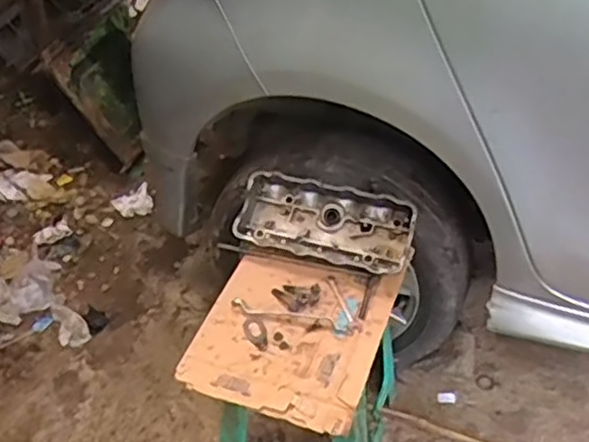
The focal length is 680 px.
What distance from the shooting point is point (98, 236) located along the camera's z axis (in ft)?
5.98

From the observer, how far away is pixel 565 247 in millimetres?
1145

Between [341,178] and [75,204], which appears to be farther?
[75,204]

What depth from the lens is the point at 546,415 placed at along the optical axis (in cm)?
150.0

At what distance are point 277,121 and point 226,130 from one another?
169 mm

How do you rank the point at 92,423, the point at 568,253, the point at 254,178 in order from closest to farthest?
the point at 568,253 → the point at 254,178 → the point at 92,423

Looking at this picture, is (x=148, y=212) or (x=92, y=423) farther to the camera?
(x=148, y=212)

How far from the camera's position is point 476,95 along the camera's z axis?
104.5 centimetres

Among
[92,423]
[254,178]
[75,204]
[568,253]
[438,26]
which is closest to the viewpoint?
[438,26]

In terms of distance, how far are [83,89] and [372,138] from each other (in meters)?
0.90

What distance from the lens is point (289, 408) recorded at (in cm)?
101.7

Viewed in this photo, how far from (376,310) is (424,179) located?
35.4 cm

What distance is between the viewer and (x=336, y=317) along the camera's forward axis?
1119mm

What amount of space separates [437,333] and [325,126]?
1.592ft

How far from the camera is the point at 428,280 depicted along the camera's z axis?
4.340ft

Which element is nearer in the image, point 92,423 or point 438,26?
point 438,26

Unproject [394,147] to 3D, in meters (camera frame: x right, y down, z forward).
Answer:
(0.199, -0.146, 1.344)

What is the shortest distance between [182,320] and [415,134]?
826 mm

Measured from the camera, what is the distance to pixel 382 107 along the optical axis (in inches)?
43.32

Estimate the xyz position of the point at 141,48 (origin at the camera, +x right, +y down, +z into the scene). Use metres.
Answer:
(-0.299, -0.337, 1.342)

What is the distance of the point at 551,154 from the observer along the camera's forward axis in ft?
3.56

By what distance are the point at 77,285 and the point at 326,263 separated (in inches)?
31.03

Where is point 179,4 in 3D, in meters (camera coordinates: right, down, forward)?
(-0.203, -0.382, 1.211)
